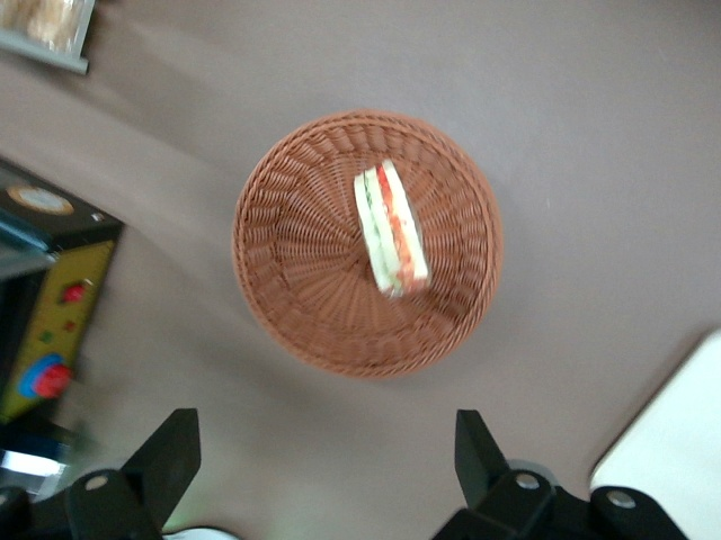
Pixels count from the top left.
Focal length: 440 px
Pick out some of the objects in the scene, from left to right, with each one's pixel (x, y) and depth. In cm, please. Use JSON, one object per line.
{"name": "black yellow control box", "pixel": [56, 248], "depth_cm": 43.8}
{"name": "brown wicker basket", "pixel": [301, 261], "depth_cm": 52.2}
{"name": "wrapped sandwich", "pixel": [391, 233], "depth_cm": 41.9}
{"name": "white board", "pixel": [670, 452], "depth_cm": 54.1}

